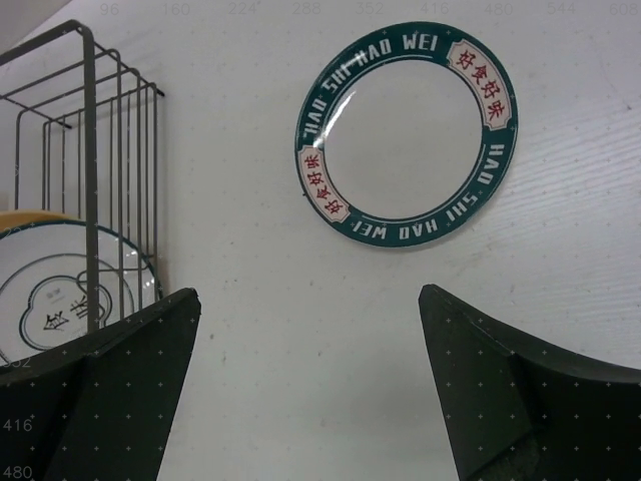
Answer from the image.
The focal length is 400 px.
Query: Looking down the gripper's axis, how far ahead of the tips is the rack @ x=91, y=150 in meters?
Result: 0.208 meters
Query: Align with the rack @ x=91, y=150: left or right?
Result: left
